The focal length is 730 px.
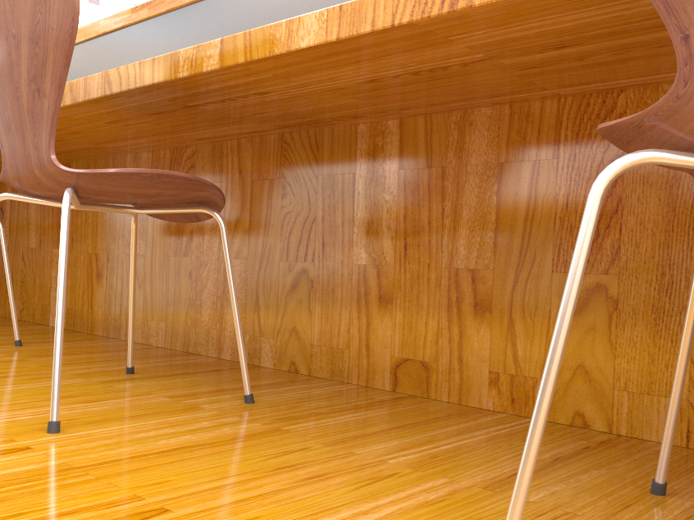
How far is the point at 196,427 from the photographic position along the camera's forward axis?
111 centimetres

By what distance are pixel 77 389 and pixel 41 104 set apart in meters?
0.54

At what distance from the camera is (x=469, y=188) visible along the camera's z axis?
53.8 inches

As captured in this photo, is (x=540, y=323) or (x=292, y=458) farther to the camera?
(x=540, y=323)

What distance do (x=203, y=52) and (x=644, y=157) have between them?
0.82 m

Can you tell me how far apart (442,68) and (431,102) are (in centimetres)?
23

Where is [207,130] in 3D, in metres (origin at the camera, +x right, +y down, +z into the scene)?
(-0.33, -0.30, 1.72)

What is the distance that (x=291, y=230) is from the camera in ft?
5.58

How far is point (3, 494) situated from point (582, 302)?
889 millimetres

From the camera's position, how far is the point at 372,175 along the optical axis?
1.53 m

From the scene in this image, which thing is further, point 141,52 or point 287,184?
point 141,52

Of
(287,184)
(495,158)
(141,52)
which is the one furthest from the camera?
(141,52)

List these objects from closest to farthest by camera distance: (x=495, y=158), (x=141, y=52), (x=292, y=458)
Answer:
(x=292, y=458), (x=495, y=158), (x=141, y=52)

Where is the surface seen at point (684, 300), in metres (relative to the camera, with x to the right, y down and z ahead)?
(0.51, 0.06, 1.09)

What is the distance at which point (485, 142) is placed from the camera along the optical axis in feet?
4.41

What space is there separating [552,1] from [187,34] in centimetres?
150

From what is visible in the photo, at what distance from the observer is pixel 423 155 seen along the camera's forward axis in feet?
4.74

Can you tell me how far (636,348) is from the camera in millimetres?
1140

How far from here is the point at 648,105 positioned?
1.14 m

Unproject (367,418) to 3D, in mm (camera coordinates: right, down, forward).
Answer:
(34, 266, 1214)

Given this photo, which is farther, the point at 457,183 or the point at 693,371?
the point at 457,183

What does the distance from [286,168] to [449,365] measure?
63cm

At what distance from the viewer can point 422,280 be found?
144cm
